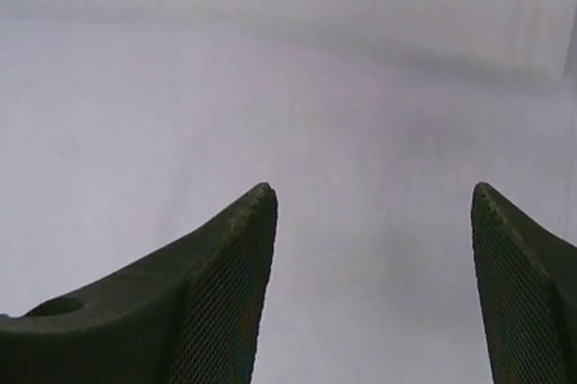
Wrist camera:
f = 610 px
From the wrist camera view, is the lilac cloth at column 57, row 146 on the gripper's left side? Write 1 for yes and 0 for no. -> 1
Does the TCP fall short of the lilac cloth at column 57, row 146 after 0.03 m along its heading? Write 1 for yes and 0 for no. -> 1
